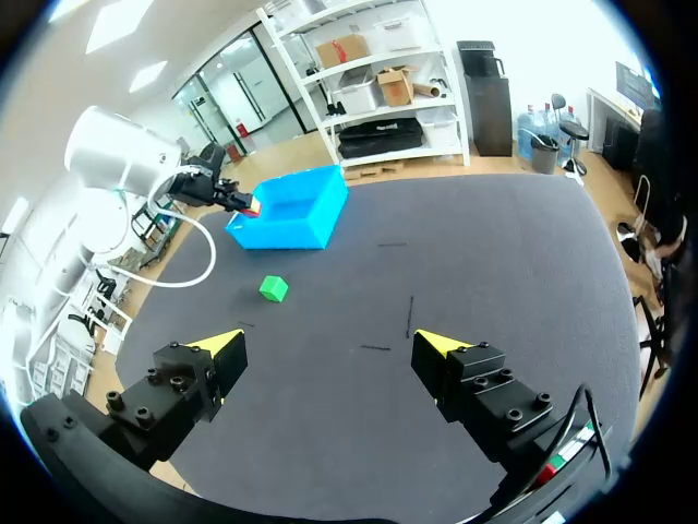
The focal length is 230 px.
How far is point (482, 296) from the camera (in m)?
0.24
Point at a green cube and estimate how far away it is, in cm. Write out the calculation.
Pixel: (274, 287)
Endpoints: (261, 282), (286, 294)
Apparent size = sqrt((286 - 261)^2 + (294 - 282)^2) = 28 px
True size: about 4.5 cm
Distance = focal length * true size / apparent size = 230 * 4.5 / 28 = 37.0 cm
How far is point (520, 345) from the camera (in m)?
0.18
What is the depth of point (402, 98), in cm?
126.6
